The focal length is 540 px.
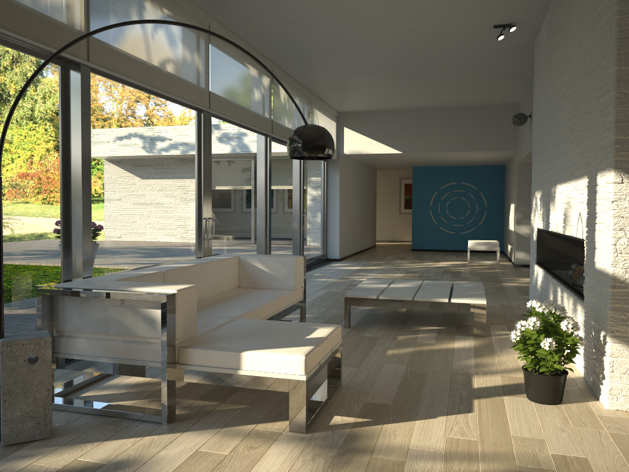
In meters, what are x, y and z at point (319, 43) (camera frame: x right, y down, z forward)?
(0.06, -2.22, 6.53)

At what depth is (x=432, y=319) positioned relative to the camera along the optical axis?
17.4 ft

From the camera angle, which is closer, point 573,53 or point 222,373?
point 222,373

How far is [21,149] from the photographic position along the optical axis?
3.48 metres

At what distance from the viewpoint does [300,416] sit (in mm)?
2590

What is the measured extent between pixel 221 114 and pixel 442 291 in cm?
297

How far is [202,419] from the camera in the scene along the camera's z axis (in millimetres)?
2761

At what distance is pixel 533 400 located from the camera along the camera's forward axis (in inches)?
119

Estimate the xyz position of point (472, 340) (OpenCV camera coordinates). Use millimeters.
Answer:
(1296, 914, 4482)

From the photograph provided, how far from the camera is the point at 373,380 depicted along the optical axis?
3.40 m

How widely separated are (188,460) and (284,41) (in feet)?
17.2

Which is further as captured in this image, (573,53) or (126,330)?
(573,53)

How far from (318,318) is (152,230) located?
179 cm

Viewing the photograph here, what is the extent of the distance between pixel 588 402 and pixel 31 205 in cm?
360

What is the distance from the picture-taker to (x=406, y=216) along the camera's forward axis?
18.1 metres

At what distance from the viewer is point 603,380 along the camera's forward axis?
3.00 meters

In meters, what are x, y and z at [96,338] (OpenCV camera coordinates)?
(-1.17, 0.59, 2.91)

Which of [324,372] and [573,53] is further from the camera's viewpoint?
[573,53]

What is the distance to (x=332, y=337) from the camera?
3.08 m

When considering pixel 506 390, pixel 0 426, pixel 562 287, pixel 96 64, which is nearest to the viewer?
pixel 0 426

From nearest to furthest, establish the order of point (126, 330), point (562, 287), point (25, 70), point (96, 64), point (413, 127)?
point (126, 330), point (25, 70), point (96, 64), point (562, 287), point (413, 127)

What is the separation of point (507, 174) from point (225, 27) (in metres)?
8.97

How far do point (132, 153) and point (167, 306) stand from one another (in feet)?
7.26
